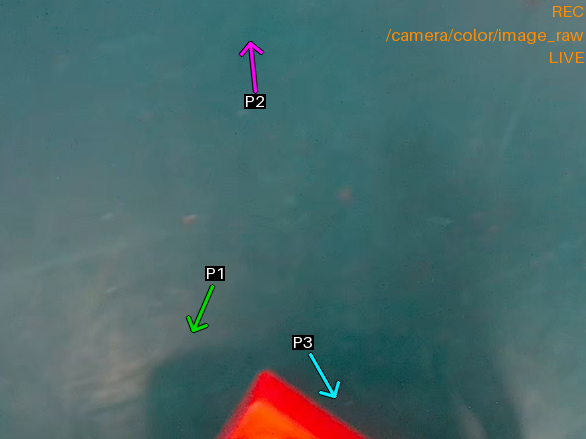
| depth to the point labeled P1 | 9.0 cm |
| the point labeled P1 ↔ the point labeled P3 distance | 3.5 cm |
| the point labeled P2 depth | 8.8 cm |
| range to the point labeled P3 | 8.9 cm |
